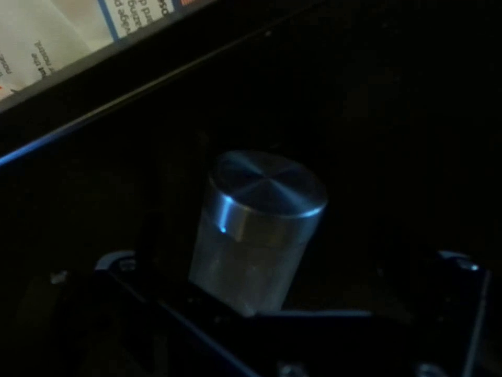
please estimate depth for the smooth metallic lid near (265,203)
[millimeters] 128 mm
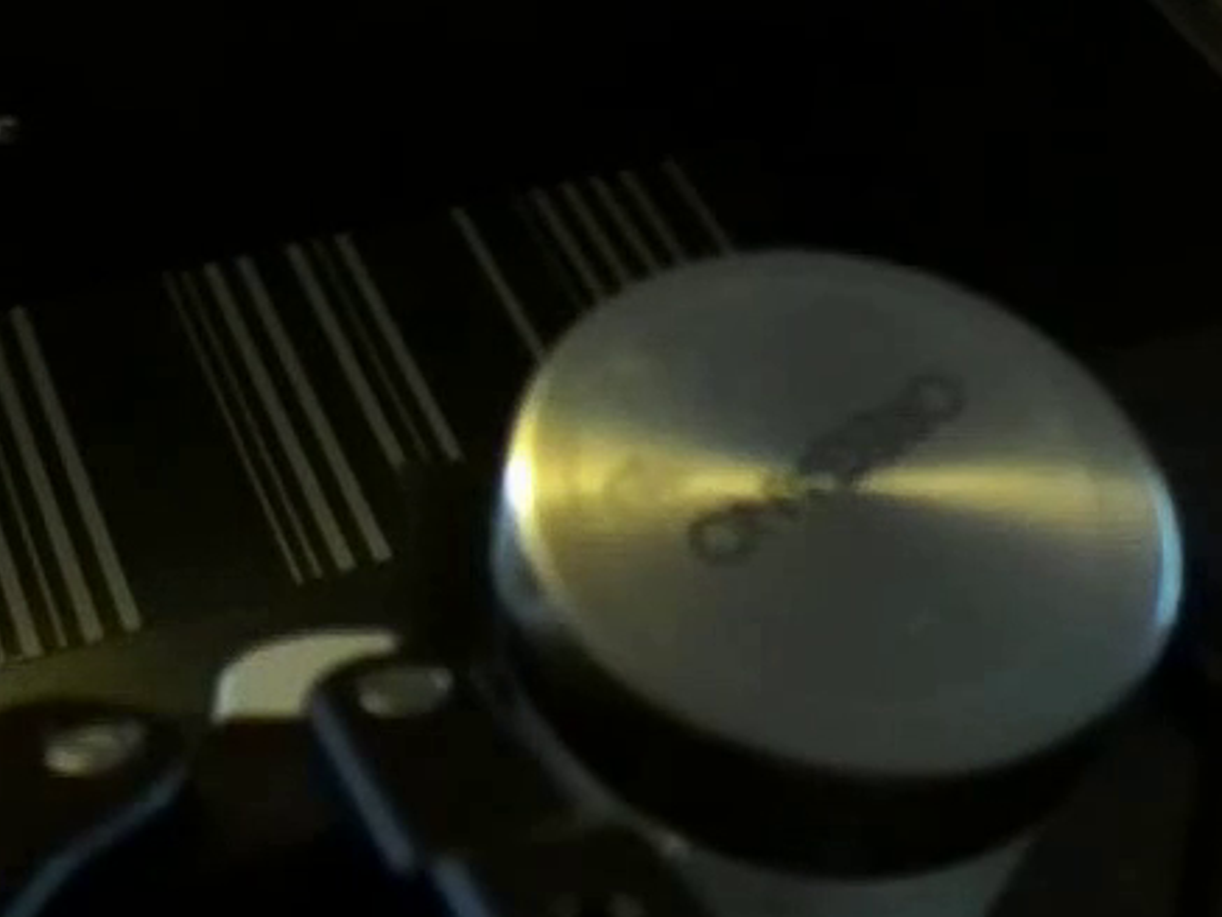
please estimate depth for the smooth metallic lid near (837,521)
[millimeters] 131 mm
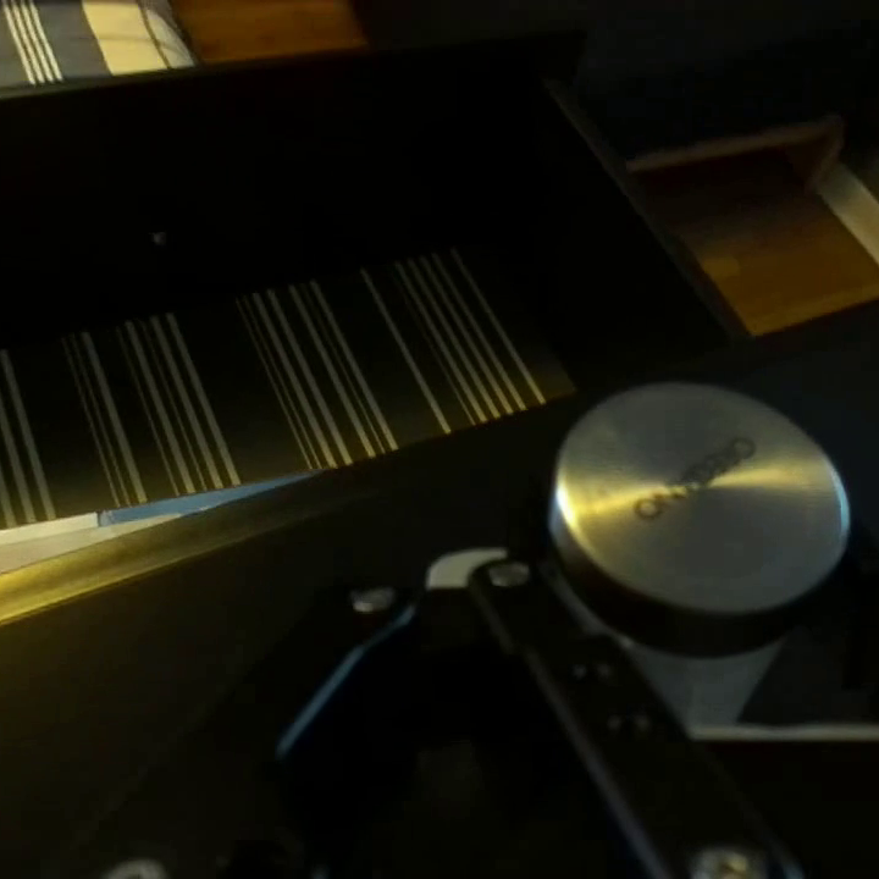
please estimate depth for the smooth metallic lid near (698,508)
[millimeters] 132 mm
